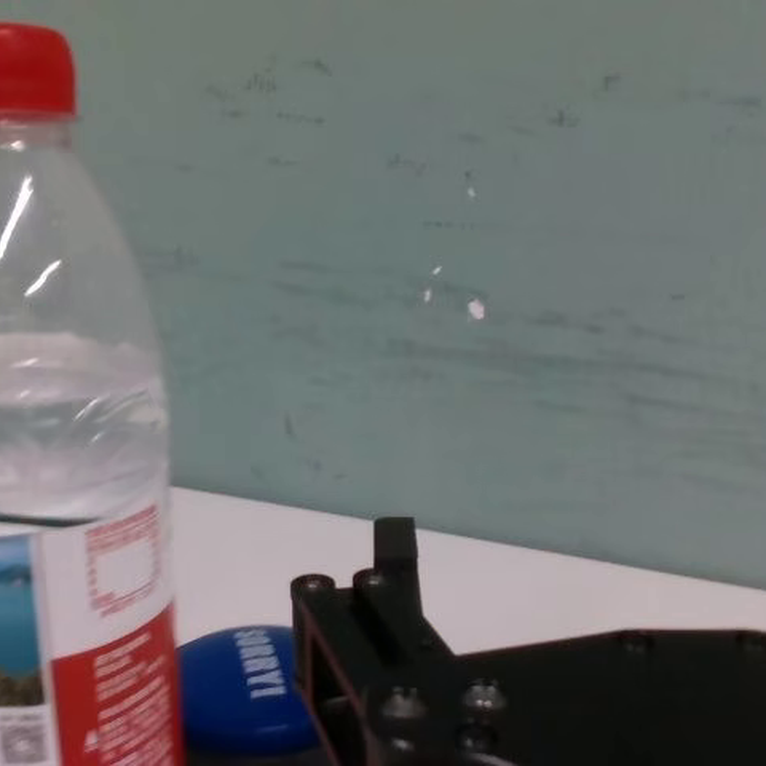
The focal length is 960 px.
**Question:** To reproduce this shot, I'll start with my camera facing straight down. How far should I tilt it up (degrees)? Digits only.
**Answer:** 75

